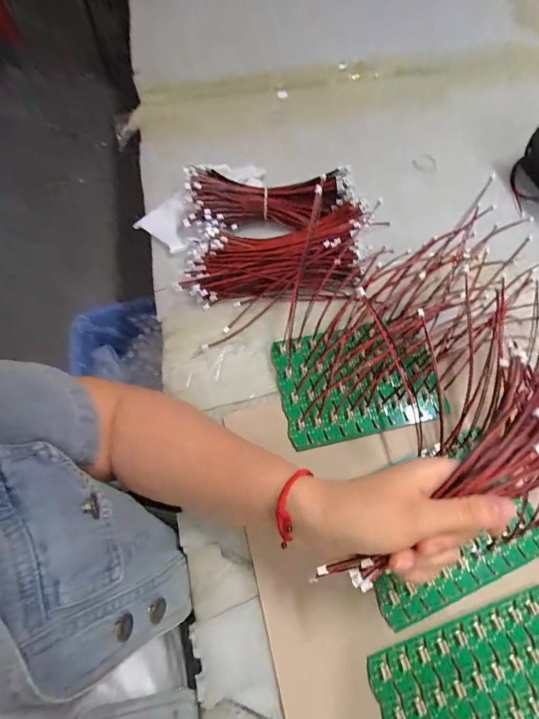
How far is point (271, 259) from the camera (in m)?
0.431
